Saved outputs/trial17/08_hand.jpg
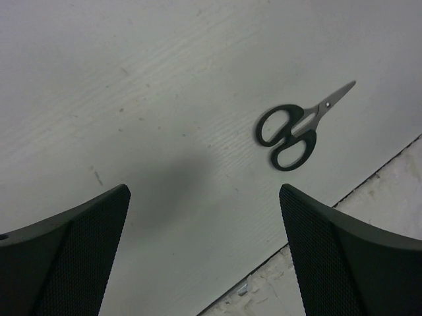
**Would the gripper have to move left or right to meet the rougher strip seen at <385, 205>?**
That's right.

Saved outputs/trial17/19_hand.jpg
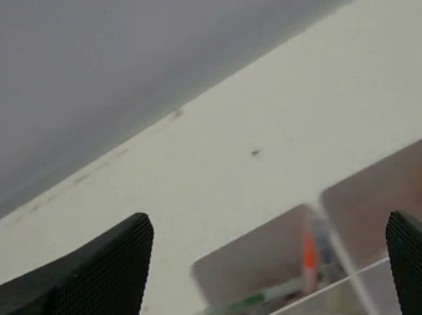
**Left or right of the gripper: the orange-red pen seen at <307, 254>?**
Pretty sure it's right.

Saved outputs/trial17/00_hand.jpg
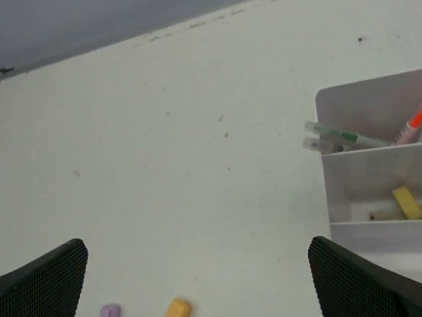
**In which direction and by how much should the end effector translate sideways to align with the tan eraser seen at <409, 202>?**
Best guess: 183 mm right.

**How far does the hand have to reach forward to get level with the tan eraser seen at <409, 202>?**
The tan eraser seen at <409, 202>: 124 mm.

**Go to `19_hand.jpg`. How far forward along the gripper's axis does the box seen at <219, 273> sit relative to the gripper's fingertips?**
About 65 mm along the axis.

